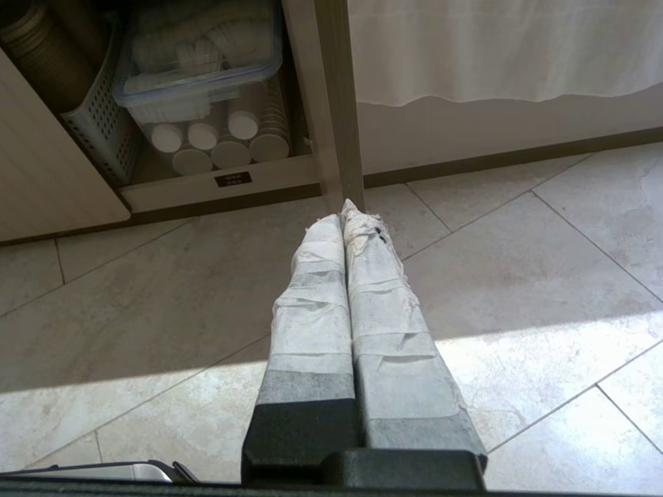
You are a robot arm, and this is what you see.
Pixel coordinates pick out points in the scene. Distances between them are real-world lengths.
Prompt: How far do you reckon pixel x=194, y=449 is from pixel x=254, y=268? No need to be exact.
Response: It's about 340mm.

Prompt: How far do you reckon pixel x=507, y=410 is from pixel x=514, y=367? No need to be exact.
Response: It's about 70mm.

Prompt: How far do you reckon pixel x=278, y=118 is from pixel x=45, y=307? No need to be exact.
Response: It's about 614mm.

